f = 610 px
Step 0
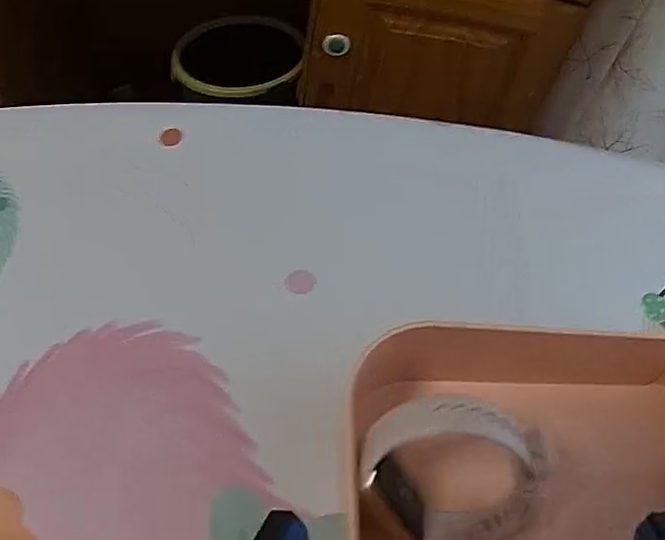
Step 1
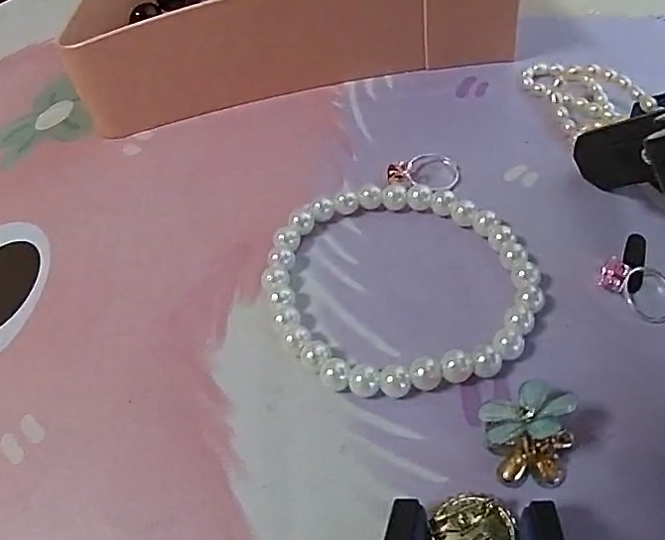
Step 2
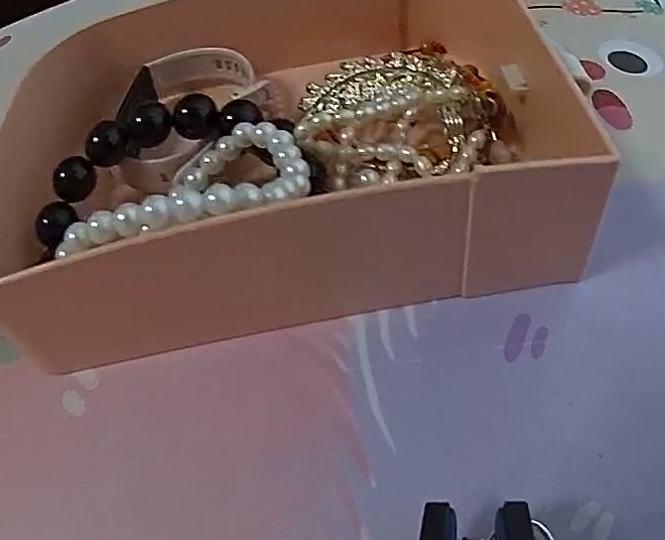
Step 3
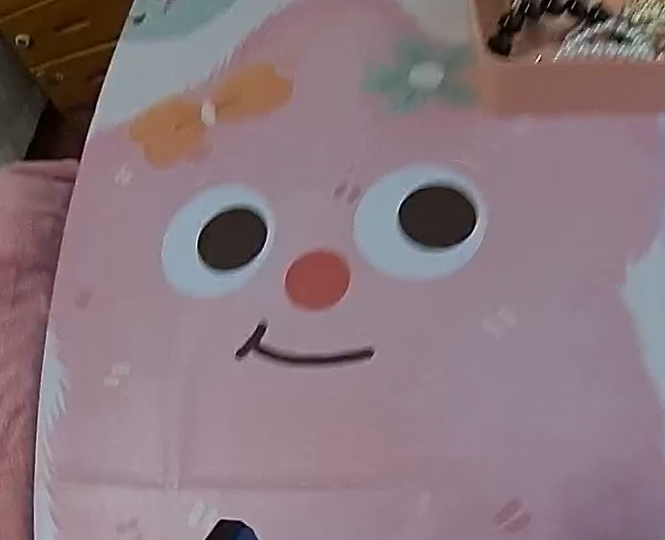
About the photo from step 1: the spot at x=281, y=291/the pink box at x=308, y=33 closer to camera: spot at x=281, y=291
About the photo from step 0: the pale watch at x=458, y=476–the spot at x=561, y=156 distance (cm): 21.2
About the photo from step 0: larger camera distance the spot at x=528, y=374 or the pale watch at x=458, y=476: spot at x=528, y=374
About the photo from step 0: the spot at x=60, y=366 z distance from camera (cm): 23.9
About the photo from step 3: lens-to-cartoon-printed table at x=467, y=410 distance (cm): 27.0
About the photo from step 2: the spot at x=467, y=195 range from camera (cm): 13.7
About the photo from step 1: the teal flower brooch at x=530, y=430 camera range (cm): 12.6
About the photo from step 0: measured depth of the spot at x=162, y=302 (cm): 25.9
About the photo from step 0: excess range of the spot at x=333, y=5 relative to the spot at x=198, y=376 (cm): 48.1
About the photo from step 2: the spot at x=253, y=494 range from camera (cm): 14.5
